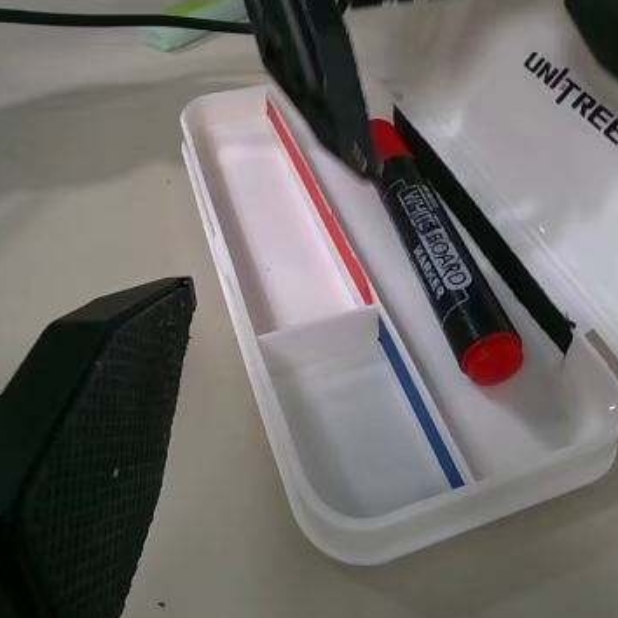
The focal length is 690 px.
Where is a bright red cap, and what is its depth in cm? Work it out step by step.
Pixel: (494, 360)
Edges: (466, 373), (521, 346)
Size in pixels = √((521 − 466)² + (373 − 346)²) = 61 px
Physical size ≈ 1.5 cm
Distance from the camera = focal length × physical size ÷ size in pixels = 690 × 1.5 ÷ 61 = 17.0 cm
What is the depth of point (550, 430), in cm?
15.8
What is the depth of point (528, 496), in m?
0.140
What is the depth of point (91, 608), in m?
0.066
